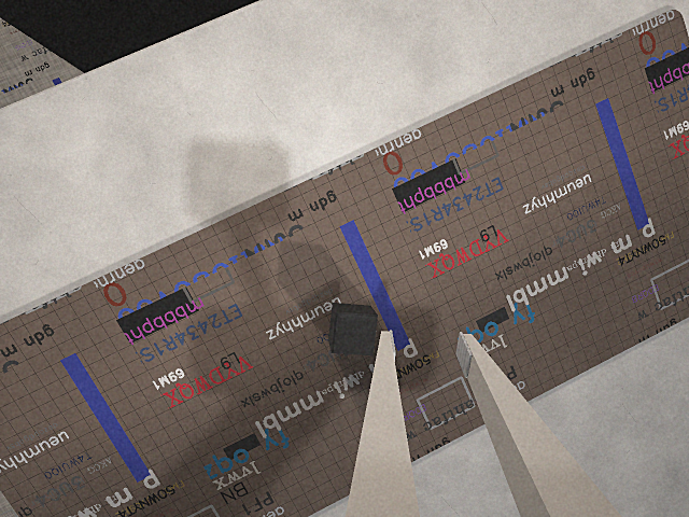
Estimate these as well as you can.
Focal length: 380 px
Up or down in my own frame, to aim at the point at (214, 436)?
down
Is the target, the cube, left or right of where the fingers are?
left
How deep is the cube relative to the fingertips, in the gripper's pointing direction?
73 mm
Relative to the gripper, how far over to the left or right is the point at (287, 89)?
74 mm left
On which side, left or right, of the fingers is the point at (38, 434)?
left
